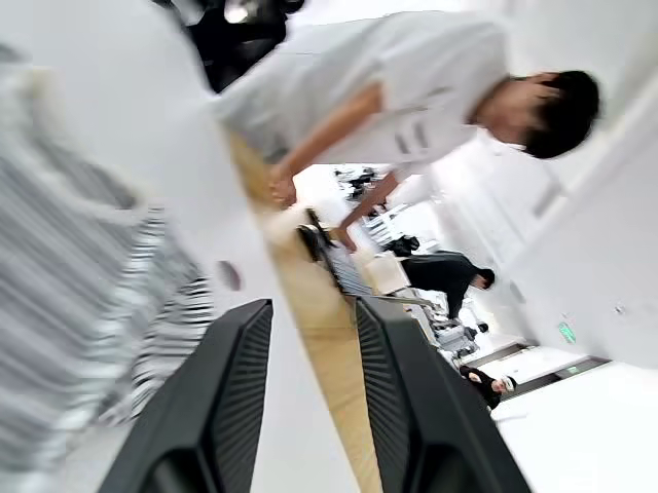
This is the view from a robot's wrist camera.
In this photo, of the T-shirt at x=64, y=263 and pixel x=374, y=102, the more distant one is pixel x=374, y=102.
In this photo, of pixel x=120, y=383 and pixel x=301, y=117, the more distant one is pixel x=301, y=117.
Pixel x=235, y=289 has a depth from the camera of 40 cm.
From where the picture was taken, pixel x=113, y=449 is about 20 cm away.
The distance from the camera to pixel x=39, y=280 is 20 cm.
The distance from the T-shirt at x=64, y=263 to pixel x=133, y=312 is 6 cm.
